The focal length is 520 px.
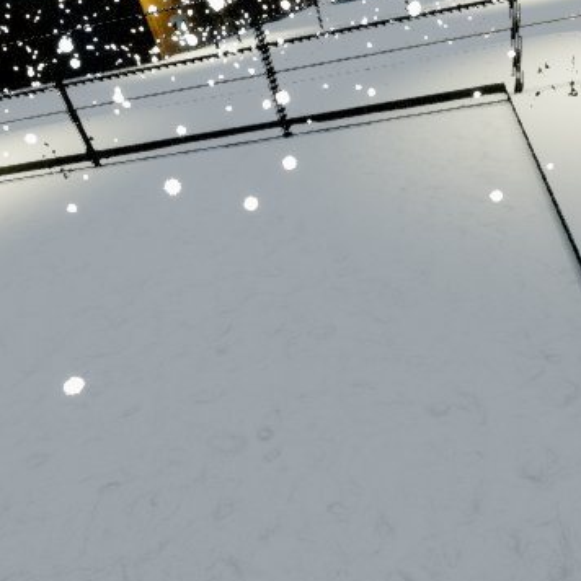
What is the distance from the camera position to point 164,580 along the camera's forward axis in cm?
350

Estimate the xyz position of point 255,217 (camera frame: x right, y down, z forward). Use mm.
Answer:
(-485, -1152, 8304)

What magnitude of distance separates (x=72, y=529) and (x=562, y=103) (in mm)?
9611

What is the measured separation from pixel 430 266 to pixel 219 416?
273 centimetres

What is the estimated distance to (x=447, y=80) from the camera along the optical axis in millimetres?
12568

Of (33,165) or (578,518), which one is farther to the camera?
(33,165)

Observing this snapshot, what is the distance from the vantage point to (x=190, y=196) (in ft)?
33.0

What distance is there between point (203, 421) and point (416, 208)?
4143 millimetres

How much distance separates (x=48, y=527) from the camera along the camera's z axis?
4184mm

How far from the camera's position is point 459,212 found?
6.59 metres

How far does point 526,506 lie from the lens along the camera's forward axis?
10.1 ft

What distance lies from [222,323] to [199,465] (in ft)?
6.33

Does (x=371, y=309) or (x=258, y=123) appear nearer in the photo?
(x=371, y=309)

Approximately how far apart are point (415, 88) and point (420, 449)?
11133mm

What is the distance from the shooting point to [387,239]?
6507mm

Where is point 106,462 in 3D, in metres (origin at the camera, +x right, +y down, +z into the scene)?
(-1.41, 1.36, 4.57)

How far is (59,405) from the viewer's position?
5.46 m

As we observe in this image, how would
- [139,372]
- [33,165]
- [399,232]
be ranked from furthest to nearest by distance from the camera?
[33,165], [399,232], [139,372]

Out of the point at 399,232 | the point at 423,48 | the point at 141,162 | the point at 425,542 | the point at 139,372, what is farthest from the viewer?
the point at 423,48

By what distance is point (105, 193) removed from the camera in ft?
38.2

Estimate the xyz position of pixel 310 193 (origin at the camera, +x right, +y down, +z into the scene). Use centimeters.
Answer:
(39, -162, 860)

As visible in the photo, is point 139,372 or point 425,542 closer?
point 425,542

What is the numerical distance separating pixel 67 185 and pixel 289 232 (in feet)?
25.2
